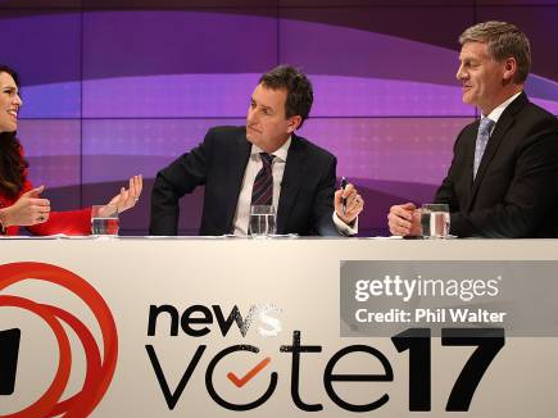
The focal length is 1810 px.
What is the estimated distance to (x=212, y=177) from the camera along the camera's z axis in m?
7.12

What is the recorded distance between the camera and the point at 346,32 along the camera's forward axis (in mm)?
10707

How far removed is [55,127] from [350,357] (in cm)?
640

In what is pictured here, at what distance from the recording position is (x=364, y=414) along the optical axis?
14.6ft

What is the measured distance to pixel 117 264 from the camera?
15.1 feet

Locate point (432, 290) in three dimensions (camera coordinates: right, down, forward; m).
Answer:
(0.38, 0.20, 4.52)

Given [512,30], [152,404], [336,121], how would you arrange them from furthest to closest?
1. [336,121]
2. [512,30]
3. [152,404]

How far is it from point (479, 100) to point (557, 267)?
72.1 inches

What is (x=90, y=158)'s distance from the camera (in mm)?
10682

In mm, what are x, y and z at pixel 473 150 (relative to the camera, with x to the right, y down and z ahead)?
(687, -206, 6391)

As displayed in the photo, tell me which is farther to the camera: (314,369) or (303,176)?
(303,176)

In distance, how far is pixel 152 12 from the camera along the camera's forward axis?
35.0 ft

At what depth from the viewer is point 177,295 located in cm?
457

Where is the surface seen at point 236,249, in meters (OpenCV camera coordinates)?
(-0.11, 0.10, 4.60)

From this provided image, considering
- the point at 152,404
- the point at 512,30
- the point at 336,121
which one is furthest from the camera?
the point at 336,121

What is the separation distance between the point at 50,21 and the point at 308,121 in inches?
64.4

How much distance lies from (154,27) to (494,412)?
6565 millimetres

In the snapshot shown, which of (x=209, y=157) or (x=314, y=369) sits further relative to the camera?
(x=209, y=157)

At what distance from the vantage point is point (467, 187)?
6.23 m

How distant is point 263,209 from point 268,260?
86cm

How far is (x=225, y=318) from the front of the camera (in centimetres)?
455

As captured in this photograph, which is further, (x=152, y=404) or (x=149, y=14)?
(x=149, y=14)

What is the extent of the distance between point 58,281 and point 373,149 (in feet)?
20.2
